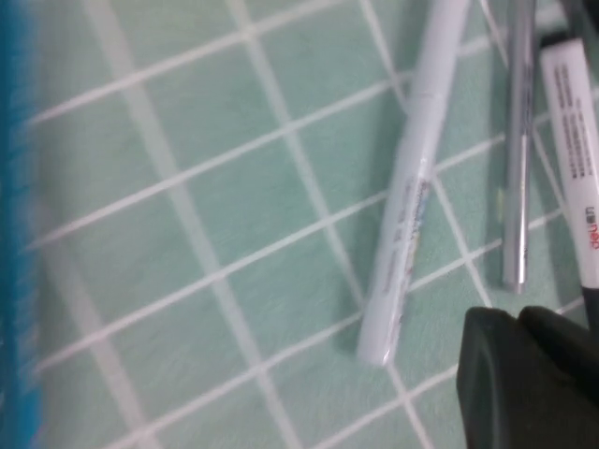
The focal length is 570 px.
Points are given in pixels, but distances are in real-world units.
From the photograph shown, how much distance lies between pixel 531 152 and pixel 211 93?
0.139 m

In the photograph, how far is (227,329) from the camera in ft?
0.766

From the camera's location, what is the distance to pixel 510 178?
9.74 inches

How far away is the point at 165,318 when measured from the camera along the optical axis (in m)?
0.230

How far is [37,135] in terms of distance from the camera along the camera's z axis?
0.737 ft

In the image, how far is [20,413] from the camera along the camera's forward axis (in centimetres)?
20.0

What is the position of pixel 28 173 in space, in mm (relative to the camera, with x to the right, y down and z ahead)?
(-106, -22, 223)

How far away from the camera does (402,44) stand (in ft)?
0.795

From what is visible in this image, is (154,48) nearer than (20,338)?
No

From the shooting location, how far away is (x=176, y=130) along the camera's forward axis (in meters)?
0.232

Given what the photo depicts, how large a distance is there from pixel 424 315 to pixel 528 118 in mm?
96

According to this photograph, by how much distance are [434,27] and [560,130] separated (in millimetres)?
70

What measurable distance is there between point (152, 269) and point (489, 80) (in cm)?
16.4

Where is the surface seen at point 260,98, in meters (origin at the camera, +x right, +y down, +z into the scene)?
(-0.017, -0.055, 0.237)

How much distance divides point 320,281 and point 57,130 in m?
0.121

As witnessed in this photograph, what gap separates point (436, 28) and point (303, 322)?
0.133 metres

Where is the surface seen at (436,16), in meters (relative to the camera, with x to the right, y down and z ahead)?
(0.055, -0.088, 0.235)

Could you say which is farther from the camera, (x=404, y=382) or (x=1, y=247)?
(x=404, y=382)

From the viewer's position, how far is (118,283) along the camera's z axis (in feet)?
0.747

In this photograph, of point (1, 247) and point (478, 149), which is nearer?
point (1, 247)

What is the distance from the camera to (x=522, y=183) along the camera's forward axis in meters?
0.246
